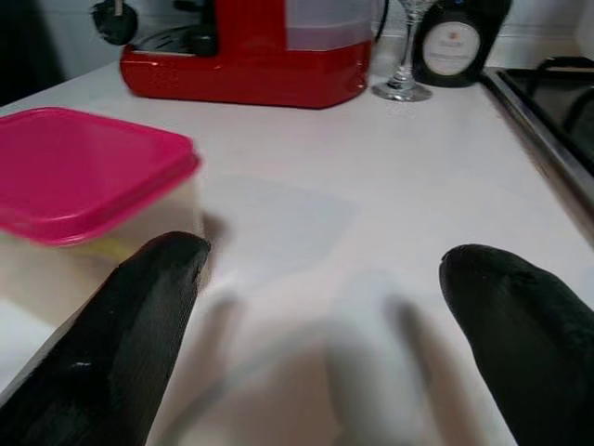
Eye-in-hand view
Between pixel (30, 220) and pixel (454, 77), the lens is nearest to pixel (30, 220).
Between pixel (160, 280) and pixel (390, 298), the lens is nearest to pixel (160, 280).
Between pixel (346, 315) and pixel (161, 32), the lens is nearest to pixel (346, 315).
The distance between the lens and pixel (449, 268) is 4 in.
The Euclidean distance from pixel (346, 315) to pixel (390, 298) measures 1 in.
